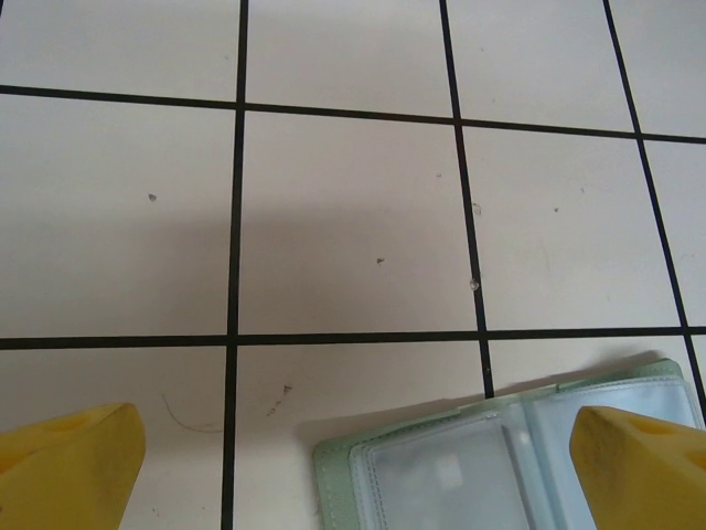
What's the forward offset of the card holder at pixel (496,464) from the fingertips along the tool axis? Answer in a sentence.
The remaining forward travel before the fingers are even with the card holder at pixel (496,464) is 1.8in.
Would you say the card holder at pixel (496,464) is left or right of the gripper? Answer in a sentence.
Horizontally, the card holder at pixel (496,464) is offset from the gripper to the right.
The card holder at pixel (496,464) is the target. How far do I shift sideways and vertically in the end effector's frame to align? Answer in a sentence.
To line the gripper up with the card holder at pixel (496,464) in its own frame, it should move 2.1in to the right and 2.7in down.
